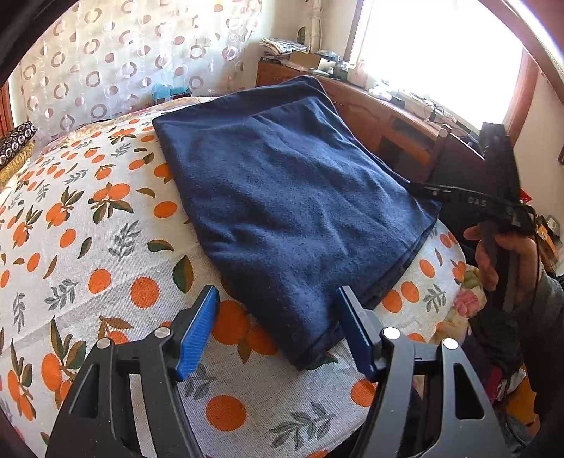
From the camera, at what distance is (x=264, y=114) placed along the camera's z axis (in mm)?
248

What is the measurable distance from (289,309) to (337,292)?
0.089ft

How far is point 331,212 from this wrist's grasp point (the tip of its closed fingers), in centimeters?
7.5

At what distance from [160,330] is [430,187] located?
0.252 m

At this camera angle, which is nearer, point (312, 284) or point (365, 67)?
point (312, 284)

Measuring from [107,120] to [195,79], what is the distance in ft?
2.811

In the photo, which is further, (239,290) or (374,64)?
(374,64)

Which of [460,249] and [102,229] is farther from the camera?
[460,249]

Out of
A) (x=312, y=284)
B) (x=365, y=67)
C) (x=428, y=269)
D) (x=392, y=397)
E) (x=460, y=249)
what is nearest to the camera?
(x=392, y=397)

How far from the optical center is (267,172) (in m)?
0.179

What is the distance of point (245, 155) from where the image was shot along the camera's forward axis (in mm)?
190

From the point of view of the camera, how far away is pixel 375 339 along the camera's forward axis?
71mm

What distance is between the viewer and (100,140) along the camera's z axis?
228 millimetres

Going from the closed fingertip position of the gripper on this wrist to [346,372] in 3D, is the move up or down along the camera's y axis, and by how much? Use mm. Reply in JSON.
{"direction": "down", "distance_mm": 45}

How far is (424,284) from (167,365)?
7.86 inches

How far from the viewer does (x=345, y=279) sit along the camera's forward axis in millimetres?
126

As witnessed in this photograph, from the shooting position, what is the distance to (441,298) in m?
0.154

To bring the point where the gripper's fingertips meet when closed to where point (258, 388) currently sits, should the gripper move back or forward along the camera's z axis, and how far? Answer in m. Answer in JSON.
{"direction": "back", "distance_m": 0.035}

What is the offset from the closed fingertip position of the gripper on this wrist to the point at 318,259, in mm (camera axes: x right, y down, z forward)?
(25, -22, 0)

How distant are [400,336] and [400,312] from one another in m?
0.087

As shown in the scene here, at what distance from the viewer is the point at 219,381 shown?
0.310ft

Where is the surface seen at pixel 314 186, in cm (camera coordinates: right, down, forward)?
(3.2, -4.3, 17.8)

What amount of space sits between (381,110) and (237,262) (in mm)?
1320

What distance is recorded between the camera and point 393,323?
0.437 ft

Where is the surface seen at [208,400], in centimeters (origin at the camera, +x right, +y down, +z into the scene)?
(-3.5, 8.4, 8.6)

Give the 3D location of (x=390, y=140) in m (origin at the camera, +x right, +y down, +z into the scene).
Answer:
(0.654, -0.567, 1.050)

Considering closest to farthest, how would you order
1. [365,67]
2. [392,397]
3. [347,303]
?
[392,397] → [347,303] → [365,67]
